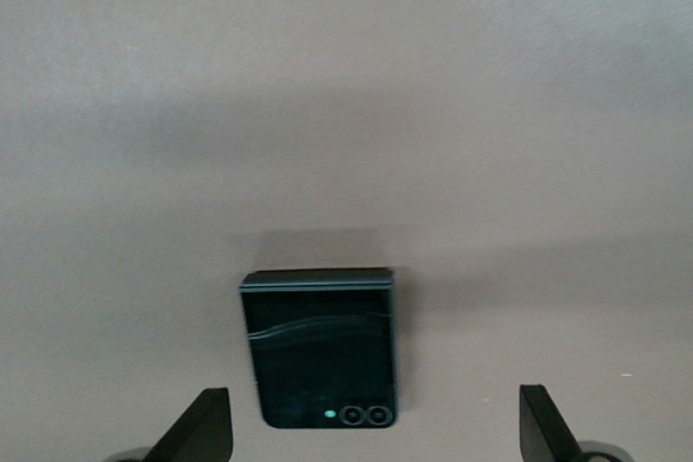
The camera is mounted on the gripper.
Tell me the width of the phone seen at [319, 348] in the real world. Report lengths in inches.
2.7
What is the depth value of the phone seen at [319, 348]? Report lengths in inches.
9.1
